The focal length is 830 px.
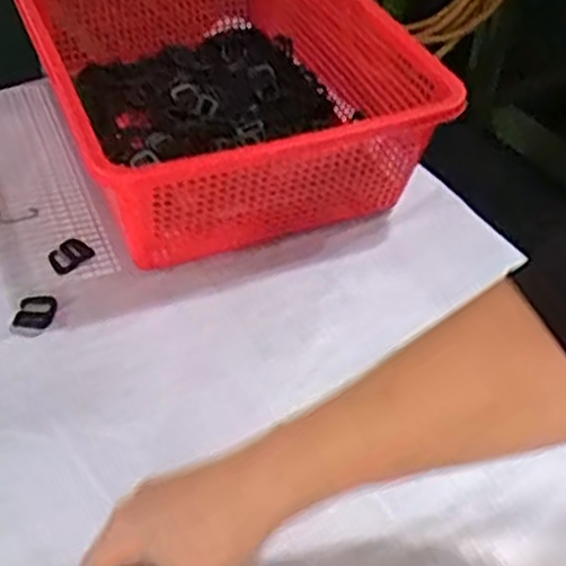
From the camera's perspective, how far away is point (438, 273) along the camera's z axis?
2.070ft

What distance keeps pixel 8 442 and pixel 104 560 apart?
0.440 ft

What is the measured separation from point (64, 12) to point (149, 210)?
316mm

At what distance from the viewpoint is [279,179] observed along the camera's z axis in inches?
23.08

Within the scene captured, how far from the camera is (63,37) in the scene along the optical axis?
2.539 feet

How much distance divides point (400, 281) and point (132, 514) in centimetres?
29.7

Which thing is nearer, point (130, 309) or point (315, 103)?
point (130, 309)

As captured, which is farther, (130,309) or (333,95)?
(333,95)

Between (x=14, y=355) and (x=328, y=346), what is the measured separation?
0.707 ft

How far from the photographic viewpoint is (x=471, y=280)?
631mm

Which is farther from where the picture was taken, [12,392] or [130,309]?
[130,309]

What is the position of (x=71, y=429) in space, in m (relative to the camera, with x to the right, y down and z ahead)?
(-0.134, 0.093, 0.520)

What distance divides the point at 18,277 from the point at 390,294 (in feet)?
0.899

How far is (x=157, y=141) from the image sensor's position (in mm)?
719

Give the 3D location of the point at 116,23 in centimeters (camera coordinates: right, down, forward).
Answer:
(-16.3, -25.5, 79.7)

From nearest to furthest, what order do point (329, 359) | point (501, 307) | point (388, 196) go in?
1. point (501, 307)
2. point (329, 359)
3. point (388, 196)

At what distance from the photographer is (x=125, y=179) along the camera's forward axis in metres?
0.510

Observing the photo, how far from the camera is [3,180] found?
0.666 metres

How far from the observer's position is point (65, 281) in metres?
0.602

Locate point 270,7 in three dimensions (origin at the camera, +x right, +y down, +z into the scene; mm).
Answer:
(-13, -275, 823)

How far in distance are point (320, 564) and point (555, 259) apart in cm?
21.5

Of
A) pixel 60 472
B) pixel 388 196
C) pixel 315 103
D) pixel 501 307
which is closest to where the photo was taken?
pixel 501 307

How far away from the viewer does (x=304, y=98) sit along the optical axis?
753 millimetres
